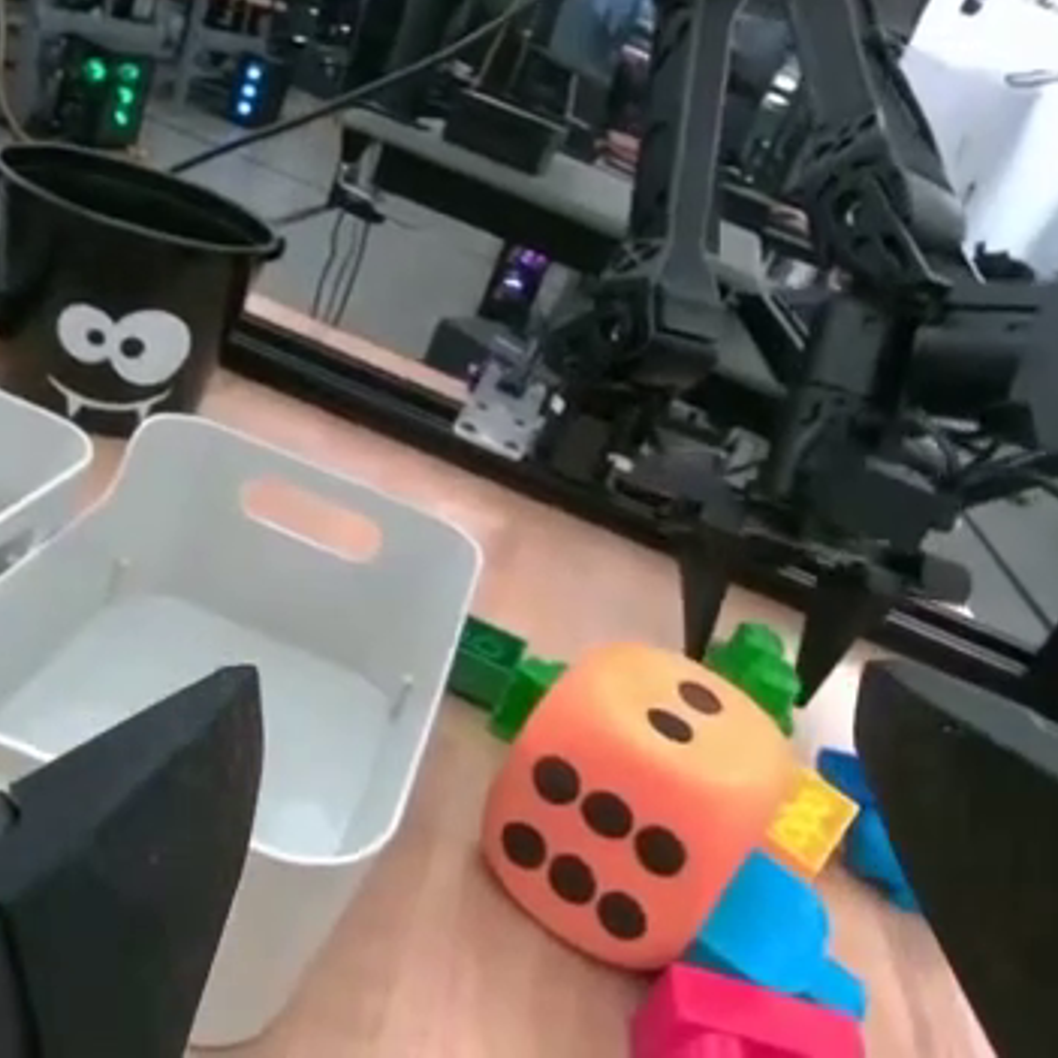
From the camera's view, can you rule out the orange die @ (646, 773) being to the right of the yellow block @ (812, 818)? -> yes
Suppose a gust pushed the orange die @ (646, 773) leftward in the camera's view. Would that bring it nearer to the yellow block @ (812, 818) side to side? -> no
If they were exactly equal in size, which would fill less of the frame: the green block @ (761, 640) or the orange die @ (646, 773)? -> the green block
In a depth image where larger numbers mean farther from the camera, which would have the smaller value, the green block @ (761, 640) or the orange die @ (646, 773)? -> the orange die
If this photo were rotated 180 degrees, which would then sit nearer the bottom edge, the green block @ (761, 640) or the yellow block @ (812, 818)? -> the green block
